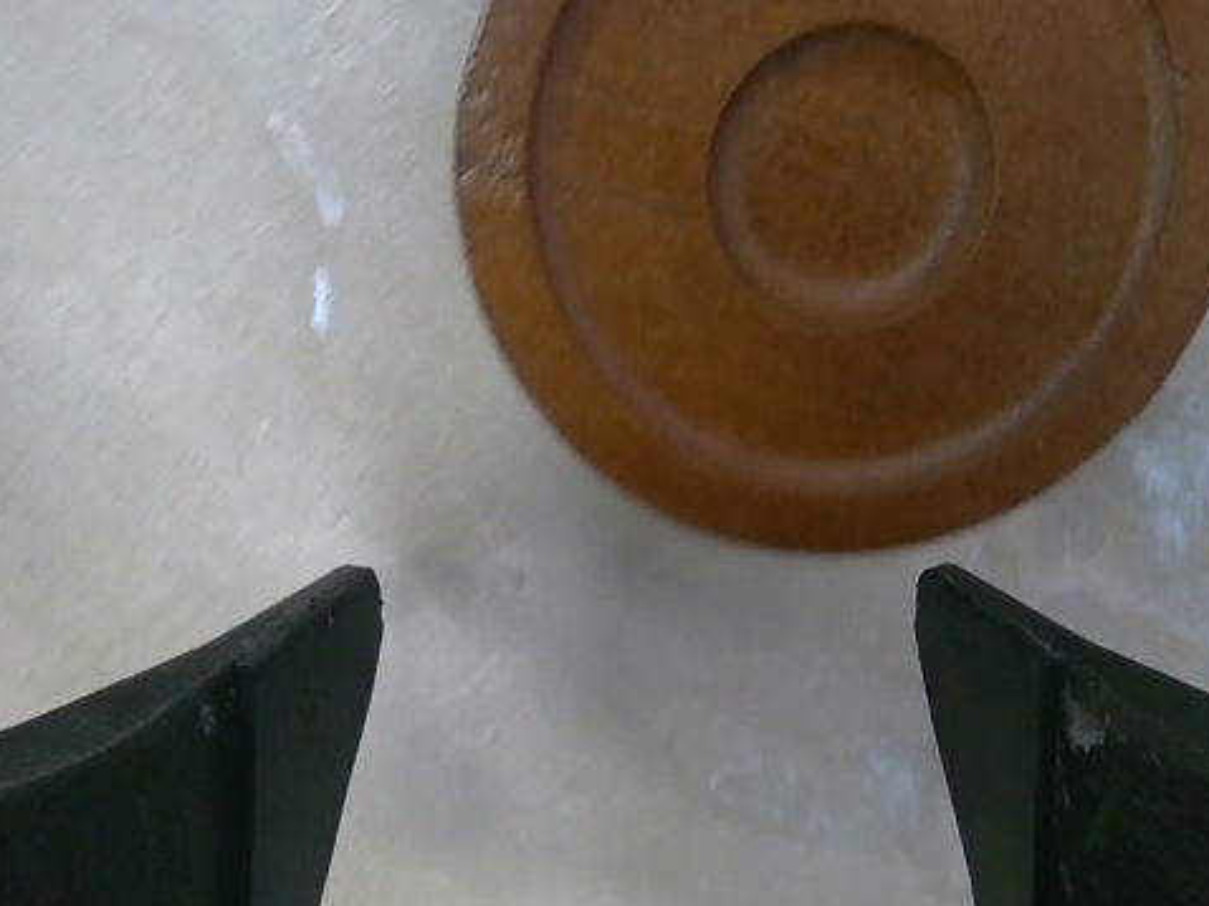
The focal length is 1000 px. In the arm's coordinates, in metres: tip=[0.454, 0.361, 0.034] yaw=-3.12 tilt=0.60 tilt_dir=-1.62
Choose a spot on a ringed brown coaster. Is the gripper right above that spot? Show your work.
Ringed brown coaster: at (853, 160)
Spot straight below the gripper: (643, 550)
Error right in the picture ≈ 0.030 m
Error up in the picture ≈ 0.061 m
Picture right, in the arm's axes = (cos(yaw), sin(yaw)) = (cos(-3.12), sin(-3.12)) = (-1.000, -0.022)
Picture up, in the arm's axes = (-sin(yaw), cos(yaw)) = (0.022, -1.000)
Move = error right × picture right + error up × picture up = 0.030 × (-1.000, -0.022) + 0.061 × (0.022, -1.000) = (-0.029, -0.062) m
Target = tip + move = (0.454, 0.361) + (-0.029, -0.062) = (0.425, 0.299) m
Distance to move = √((-0.029)² + (-0.062)²) = 0.068 m
Lined up (within 0.02 m)? 0.068 ≥ 0.02, so no
